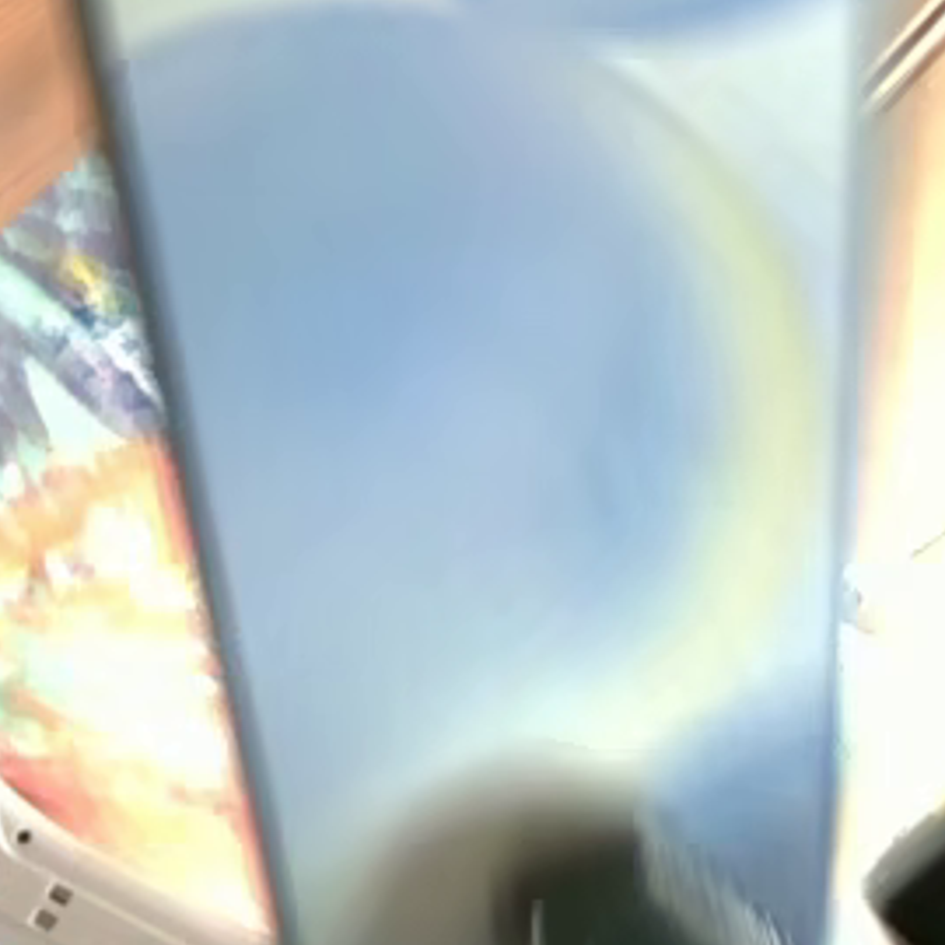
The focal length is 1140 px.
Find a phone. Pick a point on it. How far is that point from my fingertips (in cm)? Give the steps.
Where the fingertips would meet: pixel (401, 870), depth ~ 9.5 cm
Phone: pixel (484, 57), depth ~ 8.9 cm
Forward = object depth - fingertip depth = 8.9 - 9.5 = -0.6 cm
Right of the fingertips ~ 0.7 cm
Down from the fingertips ~ -6.6 cm
Straight-line distance = sqrt(forward**2 + right**2 + down**2) = sqrt((-0.6)**2 + 0.7**2 + (-6.6)**2) = 6.7 cm
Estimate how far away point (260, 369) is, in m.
0.097
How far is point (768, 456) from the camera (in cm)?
11.1
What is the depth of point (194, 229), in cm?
9.1
